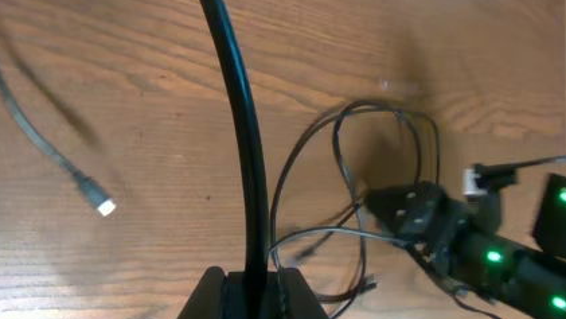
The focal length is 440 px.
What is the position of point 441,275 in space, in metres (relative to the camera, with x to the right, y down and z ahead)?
(0.151, 0.110, 0.432)

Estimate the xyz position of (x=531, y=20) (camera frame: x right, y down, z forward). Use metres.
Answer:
(0.440, -0.246, 0.786)

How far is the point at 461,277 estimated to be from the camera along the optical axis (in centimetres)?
41.7

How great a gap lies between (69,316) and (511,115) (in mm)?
703

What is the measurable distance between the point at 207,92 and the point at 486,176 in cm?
29.7

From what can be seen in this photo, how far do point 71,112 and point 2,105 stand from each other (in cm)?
4.7

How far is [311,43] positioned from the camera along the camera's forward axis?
46.7 cm

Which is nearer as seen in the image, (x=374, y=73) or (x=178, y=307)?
(x=178, y=307)

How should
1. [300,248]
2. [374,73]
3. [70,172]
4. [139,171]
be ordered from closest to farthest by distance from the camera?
1. [70,172]
2. [139,171]
3. [300,248]
4. [374,73]

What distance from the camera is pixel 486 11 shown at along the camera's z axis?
690 millimetres

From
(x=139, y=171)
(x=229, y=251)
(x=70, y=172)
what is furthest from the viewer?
(x=229, y=251)

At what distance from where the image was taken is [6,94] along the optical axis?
0.959 feet

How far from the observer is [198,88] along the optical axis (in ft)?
1.26

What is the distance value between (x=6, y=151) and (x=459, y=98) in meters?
0.57

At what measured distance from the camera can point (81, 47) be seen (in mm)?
323

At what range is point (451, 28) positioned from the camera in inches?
24.80

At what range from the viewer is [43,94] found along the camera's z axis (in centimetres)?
30.8

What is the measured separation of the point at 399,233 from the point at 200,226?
0.18 metres

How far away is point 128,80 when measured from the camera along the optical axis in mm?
346

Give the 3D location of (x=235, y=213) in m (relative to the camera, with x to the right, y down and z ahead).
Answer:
(-0.045, 0.050, 0.412)

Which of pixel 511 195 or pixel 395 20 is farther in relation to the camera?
pixel 511 195

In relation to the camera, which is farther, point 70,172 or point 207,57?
point 207,57

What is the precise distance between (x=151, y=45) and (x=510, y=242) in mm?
361
